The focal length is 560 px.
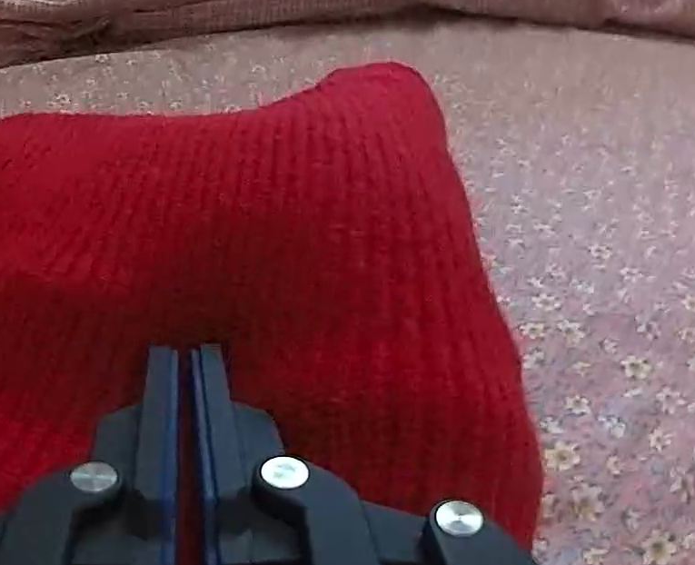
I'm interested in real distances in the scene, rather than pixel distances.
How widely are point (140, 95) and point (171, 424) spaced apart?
1.151ft

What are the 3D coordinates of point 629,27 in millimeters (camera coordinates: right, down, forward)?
(352, -270, 544)

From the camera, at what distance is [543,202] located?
10.49 inches

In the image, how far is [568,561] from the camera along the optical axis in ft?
0.422

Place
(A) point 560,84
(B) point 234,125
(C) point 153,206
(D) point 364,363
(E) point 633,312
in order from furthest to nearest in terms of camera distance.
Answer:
1. (A) point 560,84
2. (E) point 633,312
3. (B) point 234,125
4. (C) point 153,206
5. (D) point 364,363

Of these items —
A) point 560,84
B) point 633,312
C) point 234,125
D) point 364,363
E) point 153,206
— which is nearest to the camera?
point 364,363

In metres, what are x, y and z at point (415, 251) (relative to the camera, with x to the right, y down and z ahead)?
(0.017, -0.007, 0.134)

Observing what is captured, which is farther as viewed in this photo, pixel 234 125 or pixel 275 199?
pixel 234 125

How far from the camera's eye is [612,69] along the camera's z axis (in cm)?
43.2

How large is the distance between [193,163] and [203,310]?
0.049 meters

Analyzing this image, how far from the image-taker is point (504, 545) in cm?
7.1

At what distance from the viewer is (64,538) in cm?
5.9

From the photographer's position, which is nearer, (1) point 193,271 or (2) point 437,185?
(1) point 193,271

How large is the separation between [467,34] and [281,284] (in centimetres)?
44.6

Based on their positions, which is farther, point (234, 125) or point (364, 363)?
point (234, 125)

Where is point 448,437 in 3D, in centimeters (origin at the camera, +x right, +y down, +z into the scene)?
(2.0, 2.9, 10.3)

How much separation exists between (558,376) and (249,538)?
0.454 ft

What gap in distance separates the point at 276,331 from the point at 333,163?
0.173 ft

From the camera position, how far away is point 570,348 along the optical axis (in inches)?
7.47

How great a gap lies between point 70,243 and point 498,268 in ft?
0.536

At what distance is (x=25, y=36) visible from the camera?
0.442 metres

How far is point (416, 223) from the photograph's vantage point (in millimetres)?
139

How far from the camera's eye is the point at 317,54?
0.435 m
